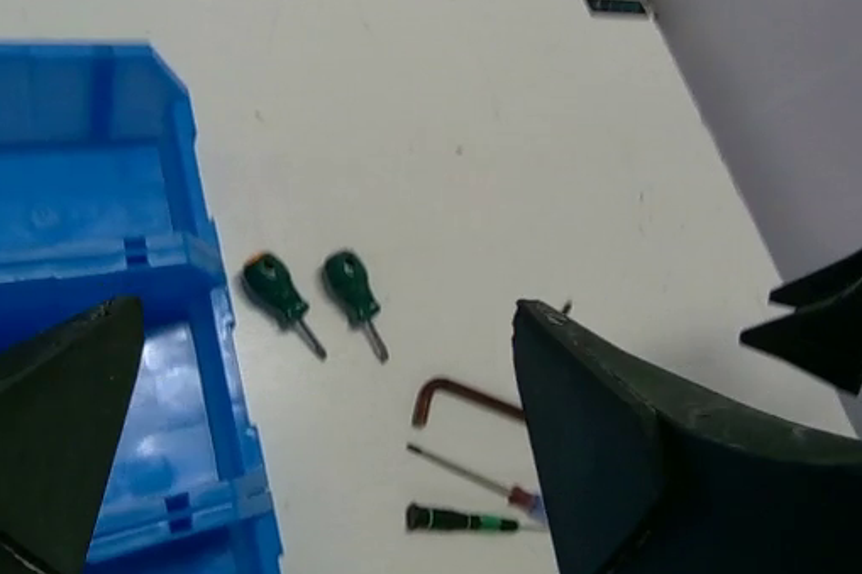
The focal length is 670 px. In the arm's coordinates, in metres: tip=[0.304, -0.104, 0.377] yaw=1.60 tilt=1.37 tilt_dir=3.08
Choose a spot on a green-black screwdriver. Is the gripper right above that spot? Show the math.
Green-black screwdriver: at (268, 281)
Spot straight below the gripper: (138, 485)
Gap right in the picture: about 0.073 m
Gap up in the picture: about 0.149 m
Picture right, in the arm's axes = (cos(yaw), sin(yaw)) = (cos(1.60), sin(1.60)) = (-0.029, 1.000)
Picture up, in the arm's axes = (-sin(yaw), cos(yaw)) = (-1.000, -0.029)
Move = gap right * picture right + gap up * picture up = 0.073 * (-0.029, 1.000) + 0.149 * (-1.000, -0.029) = (-0.151, 0.069) m
Goal = tip + move = (0.304, -0.104) + (-0.151, 0.069) = (0.153, -0.035) m
Distance to move = sqrt((-0.151)^2 + 0.069^2) = 0.166 m
Lined up (within 0.02 m)? 0.166 >= 0.02, so no
